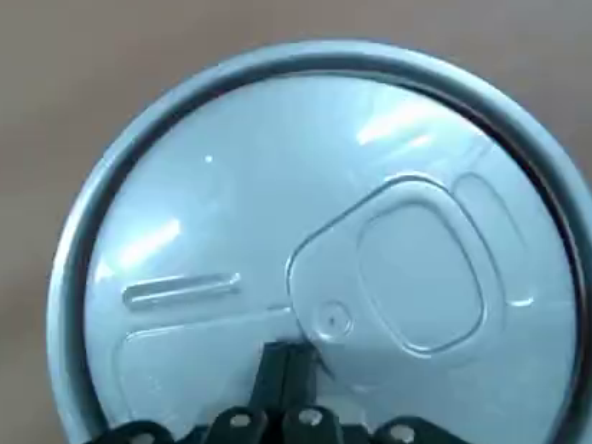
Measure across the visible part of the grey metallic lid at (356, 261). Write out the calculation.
Actual size ≈ 14.6 cm
Opposite edges: (89, 235), (582, 284)
Apparent size = √((582 - 89)² + (284 - 235)²) = 495 px
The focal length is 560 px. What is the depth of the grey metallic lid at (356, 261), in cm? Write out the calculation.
Distance = focal length × actual size / apparent size = 560 × 14.6 / 495 = 16.5 cm
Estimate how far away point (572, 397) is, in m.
0.154
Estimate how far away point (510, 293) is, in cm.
15.6
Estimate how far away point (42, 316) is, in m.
0.370
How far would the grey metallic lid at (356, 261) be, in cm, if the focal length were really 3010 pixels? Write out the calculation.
Distance = focal length × actual size / apparent size = 3010 × 14.6 / 495 = 88.8 cm
